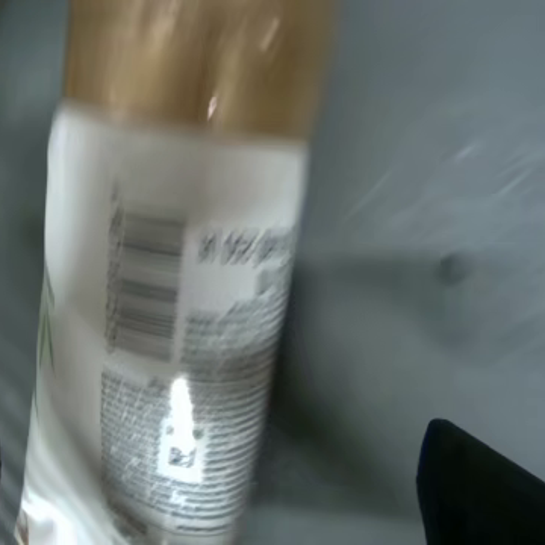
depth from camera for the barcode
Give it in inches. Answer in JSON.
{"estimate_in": 3.2}
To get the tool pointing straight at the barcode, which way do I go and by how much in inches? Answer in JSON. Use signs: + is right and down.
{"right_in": -0.3, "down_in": -1.5}
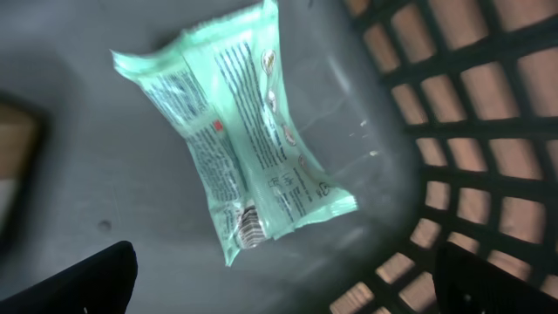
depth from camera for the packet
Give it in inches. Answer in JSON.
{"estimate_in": 5.2}
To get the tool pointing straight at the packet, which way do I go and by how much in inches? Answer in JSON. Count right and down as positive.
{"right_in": -1.3, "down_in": -1.8}
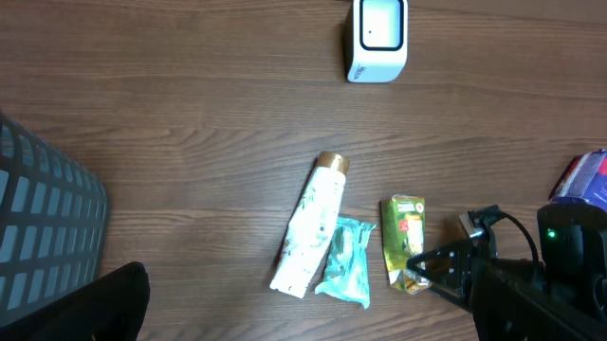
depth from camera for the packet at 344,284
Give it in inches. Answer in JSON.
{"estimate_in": 16.7}
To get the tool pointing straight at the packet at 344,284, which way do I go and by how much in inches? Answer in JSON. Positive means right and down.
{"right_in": 2.1, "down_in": 10.1}
